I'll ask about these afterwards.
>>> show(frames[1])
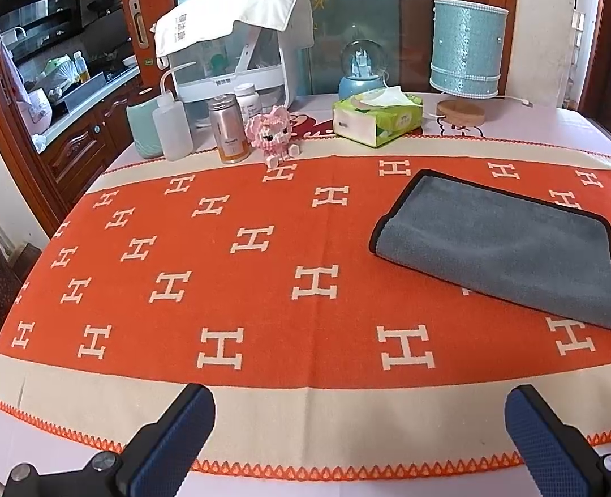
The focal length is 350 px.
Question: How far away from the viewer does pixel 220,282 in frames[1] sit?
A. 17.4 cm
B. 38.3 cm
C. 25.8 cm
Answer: B

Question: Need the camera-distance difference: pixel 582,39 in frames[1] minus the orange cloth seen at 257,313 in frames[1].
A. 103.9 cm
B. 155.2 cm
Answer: B

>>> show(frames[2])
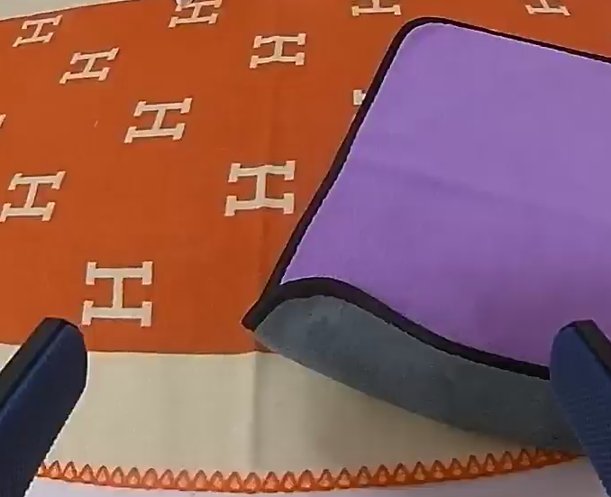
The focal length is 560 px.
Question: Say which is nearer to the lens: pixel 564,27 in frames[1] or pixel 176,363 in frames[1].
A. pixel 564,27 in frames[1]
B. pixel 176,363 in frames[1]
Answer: B

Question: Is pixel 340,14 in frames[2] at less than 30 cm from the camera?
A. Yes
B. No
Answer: B

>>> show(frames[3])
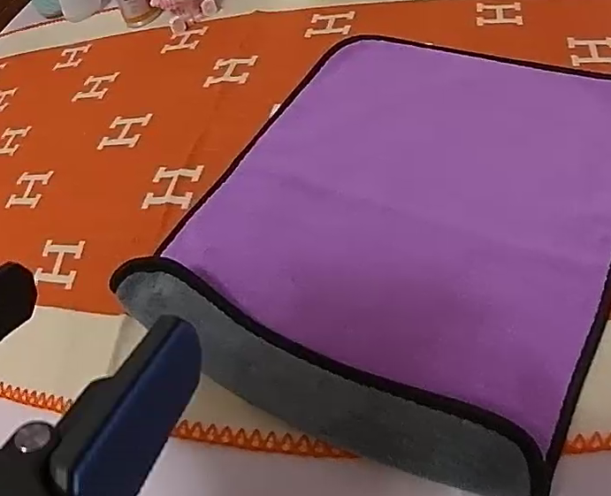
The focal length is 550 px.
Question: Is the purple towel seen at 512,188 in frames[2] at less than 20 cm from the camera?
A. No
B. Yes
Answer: A

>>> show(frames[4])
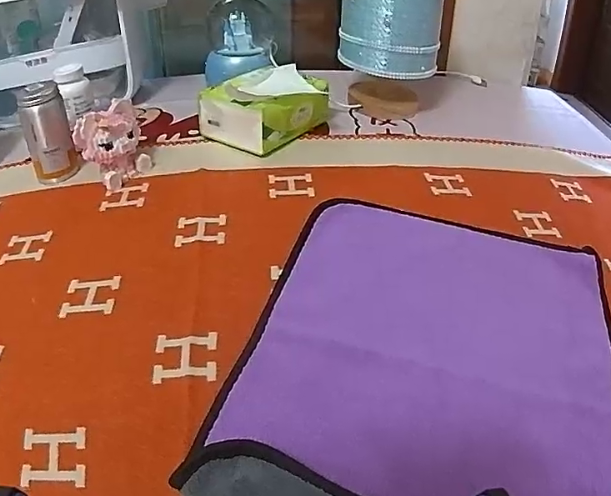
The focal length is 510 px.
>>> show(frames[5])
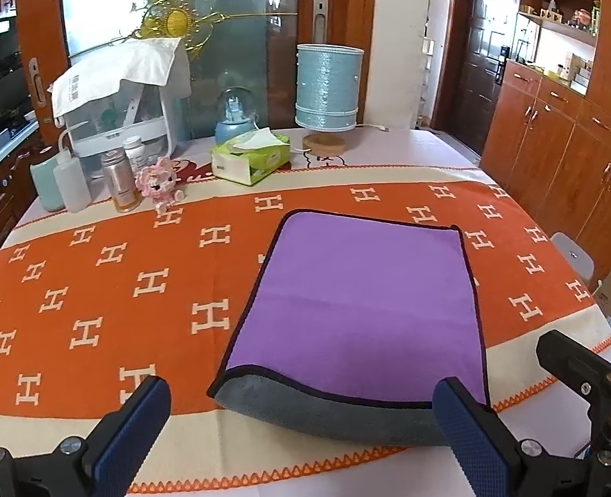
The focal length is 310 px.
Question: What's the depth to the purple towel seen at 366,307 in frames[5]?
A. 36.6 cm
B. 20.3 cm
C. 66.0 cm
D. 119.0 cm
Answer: A

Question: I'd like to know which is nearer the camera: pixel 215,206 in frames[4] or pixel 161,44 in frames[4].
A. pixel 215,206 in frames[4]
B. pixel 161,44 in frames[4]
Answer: A

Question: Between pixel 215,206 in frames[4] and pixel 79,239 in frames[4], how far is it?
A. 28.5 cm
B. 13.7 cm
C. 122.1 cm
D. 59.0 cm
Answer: B

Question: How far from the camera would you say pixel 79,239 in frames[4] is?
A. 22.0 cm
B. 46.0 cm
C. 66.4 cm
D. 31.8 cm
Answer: B

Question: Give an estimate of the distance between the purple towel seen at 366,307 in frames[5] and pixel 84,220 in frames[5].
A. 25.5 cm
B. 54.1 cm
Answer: B

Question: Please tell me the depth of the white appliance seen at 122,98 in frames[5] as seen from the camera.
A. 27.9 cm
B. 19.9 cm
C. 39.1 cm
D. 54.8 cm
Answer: D

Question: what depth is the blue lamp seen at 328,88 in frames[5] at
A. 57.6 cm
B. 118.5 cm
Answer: A

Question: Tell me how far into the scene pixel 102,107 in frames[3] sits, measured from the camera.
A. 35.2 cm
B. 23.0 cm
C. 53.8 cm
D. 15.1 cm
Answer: C

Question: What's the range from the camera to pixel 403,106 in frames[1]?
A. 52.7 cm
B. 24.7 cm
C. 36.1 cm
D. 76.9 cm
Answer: A

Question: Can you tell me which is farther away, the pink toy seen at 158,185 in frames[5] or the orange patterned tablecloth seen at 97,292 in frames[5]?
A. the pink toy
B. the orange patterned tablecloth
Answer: A

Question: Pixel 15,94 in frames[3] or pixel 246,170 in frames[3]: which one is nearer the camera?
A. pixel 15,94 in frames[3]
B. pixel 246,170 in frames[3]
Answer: B

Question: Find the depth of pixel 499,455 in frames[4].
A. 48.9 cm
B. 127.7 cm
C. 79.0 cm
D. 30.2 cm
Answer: D

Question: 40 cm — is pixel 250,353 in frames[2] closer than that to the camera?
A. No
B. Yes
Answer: B

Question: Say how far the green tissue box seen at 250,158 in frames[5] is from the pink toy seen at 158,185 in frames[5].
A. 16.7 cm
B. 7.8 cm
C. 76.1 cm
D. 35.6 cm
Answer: A

